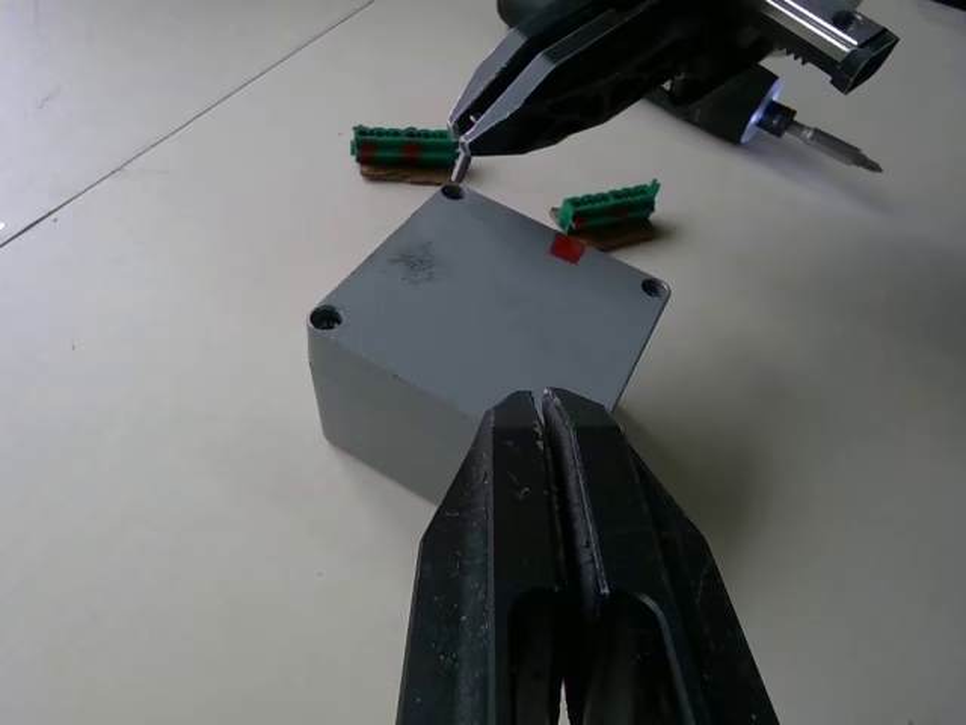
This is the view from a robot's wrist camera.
**Question:** how far between the electric screwdriver located at (806, 129) and the lid located at (483, 286)
(Unit: cm) Format: JSON
**Answer:** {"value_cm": 25.8}

**Question:** How far should the jaws open to grab the lid located at (483, 286)? (Unit: cm) Format: JSON
**Answer:** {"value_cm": 7.6}

**Question:** Please compare the electric screwdriver located at (806, 129) and the lid located at (483, 286) and say which is nearer to the camera. Format: JSON
**Answer:** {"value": "lid"}

